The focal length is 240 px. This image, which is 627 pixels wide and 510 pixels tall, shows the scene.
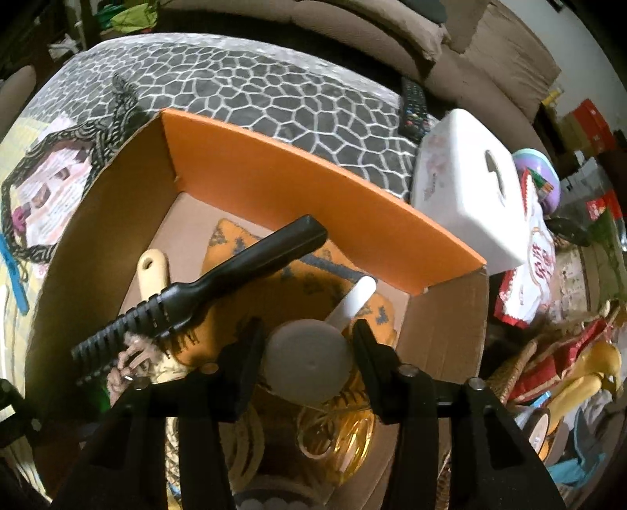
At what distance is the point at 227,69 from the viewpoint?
289 millimetres

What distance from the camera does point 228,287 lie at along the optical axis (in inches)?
5.57

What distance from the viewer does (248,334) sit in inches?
4.04

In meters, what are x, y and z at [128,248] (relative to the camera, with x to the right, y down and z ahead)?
(-0.147, -0.007, 0.154)

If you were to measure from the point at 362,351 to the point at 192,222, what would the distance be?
0.181 metres

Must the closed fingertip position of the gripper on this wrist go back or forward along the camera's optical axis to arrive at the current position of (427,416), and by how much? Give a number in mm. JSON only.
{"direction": "back", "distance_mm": 77}

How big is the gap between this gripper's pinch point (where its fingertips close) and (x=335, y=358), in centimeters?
2.5

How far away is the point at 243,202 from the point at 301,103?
236 mm

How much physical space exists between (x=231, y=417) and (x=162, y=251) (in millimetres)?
169

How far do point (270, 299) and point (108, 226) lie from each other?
0.129 m

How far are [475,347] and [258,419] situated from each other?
15.4cm

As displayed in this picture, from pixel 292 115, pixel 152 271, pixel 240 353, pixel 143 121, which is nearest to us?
pixel 240 353

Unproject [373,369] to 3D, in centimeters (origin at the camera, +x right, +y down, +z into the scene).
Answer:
(2.3, 4.2, 8.1)

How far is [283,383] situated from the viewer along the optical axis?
0.107m

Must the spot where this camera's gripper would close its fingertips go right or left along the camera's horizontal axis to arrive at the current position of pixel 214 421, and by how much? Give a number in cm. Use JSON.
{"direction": "left", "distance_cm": 2.9}

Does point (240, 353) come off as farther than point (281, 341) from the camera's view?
No

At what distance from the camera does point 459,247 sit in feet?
0.469

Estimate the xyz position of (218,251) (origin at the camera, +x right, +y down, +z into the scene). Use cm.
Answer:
(-6.6, -0.4, 16.2)

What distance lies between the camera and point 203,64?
27.5 cm

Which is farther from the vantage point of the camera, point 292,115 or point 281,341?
point 292,115

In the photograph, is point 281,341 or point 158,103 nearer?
point 281,341

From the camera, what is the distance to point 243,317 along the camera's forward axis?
0.151m

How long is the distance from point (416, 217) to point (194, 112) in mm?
297

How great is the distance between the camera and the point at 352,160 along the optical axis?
0.302m

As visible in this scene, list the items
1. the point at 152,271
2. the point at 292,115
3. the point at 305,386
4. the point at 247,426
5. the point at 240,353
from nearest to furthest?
the point at 240,353 → the point at 305,386 → the point at 247,426 → the point at 152,271 → the point at 292,115

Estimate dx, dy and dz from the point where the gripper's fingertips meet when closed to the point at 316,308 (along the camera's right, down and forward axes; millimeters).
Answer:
(3, -1, 36)

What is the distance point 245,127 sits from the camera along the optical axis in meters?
0.273
